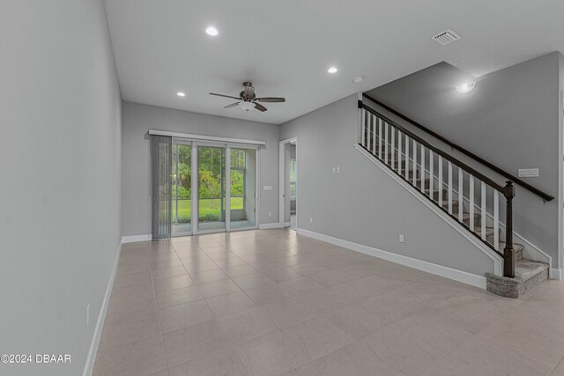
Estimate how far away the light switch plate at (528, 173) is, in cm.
362.1
